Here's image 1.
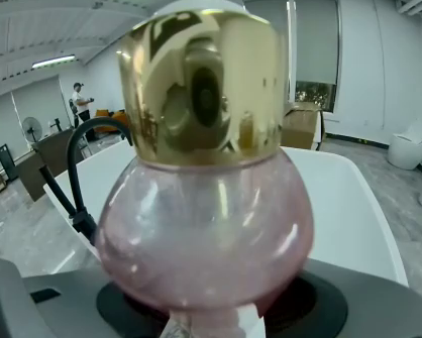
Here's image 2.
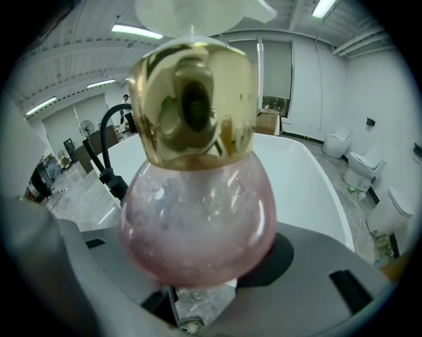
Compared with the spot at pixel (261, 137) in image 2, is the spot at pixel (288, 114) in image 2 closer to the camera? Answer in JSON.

{"answer": false}

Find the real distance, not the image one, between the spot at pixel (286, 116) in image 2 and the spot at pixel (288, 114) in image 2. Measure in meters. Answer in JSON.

{"answer_m": 0.15}

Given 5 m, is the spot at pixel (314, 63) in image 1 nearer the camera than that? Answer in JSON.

{"answer": true}

